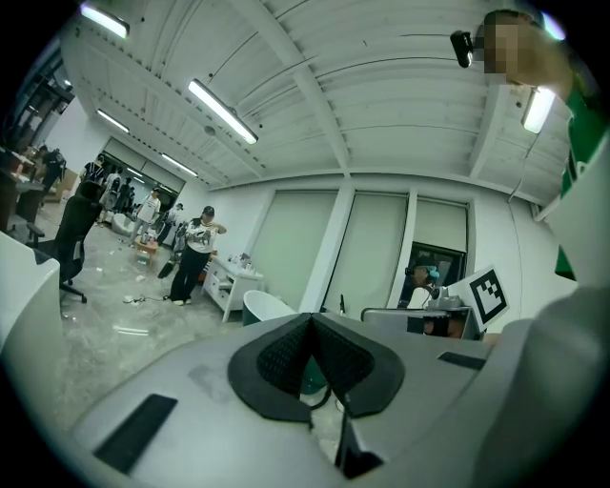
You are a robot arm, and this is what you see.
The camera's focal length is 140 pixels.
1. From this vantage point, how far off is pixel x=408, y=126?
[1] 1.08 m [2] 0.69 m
[1] 1.08 m
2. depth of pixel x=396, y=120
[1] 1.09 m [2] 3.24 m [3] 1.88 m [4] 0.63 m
[1] 1.09 m
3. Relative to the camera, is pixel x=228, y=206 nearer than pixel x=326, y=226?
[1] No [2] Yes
[1] No
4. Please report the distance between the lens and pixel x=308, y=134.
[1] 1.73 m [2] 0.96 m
[1] 1.73 m
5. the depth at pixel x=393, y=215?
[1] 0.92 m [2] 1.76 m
[2] 1.76 m
